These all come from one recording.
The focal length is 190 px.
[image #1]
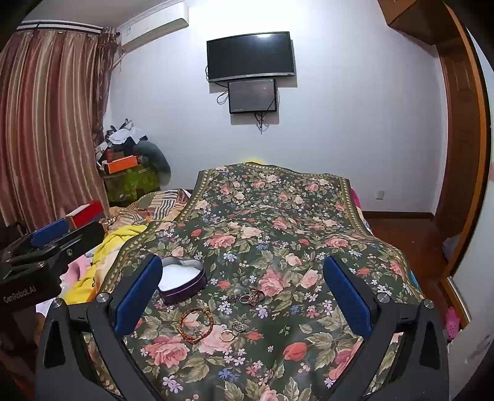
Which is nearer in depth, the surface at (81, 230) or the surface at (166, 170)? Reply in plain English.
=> The surface at (81, 230) and the surface at (166, 170) differ in depth, and the closer of them is the surface at (81, 230).
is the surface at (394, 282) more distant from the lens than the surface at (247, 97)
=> no
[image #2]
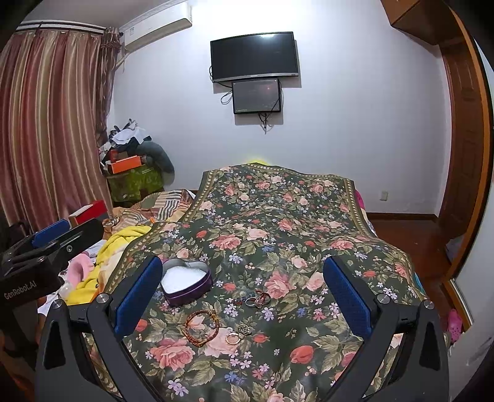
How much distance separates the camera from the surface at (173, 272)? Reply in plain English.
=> The range from the camera to the surface at (173, 272) is 33.7 centimeters.
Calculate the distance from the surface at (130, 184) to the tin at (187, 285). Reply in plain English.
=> The surface at (130, 184) and the tin at (187, 285) sit about 155.0 centimeters from each other.
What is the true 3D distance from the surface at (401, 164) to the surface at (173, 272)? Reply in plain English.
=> The direct distance between the surface at (401, 164) and the surface at (173, 272) works out to 197.0 centimeters.
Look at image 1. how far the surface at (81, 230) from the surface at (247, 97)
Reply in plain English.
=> The distance separating the surface at (81, 230) and the surface at (247, 97) is roughly 156.3 centimeters.
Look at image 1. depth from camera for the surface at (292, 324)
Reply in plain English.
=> From where the picture was taken, the surface at (292, 324) is about 20.4 centimeters away.
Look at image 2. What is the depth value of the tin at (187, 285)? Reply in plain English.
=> The estimated depth of the tin at (187, 285) from the camera is 30.6 centimeters.
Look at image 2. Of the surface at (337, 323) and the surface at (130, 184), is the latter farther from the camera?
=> yes
